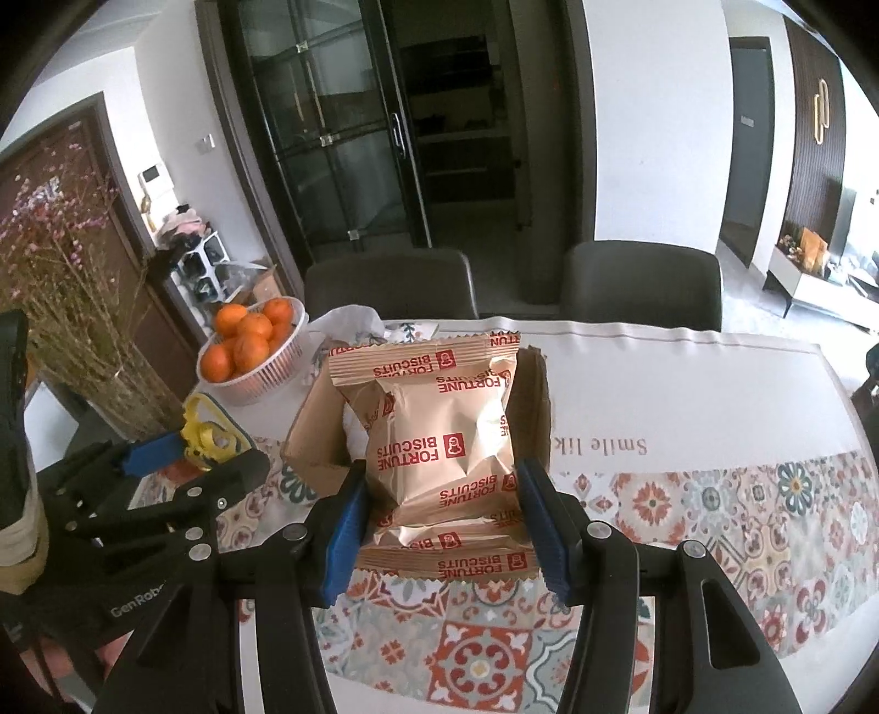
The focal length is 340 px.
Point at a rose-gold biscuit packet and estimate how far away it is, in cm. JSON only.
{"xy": [428, 402], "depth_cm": 9.9}
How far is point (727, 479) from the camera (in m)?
0.321
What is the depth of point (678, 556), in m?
0.059
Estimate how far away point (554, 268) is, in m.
1.597
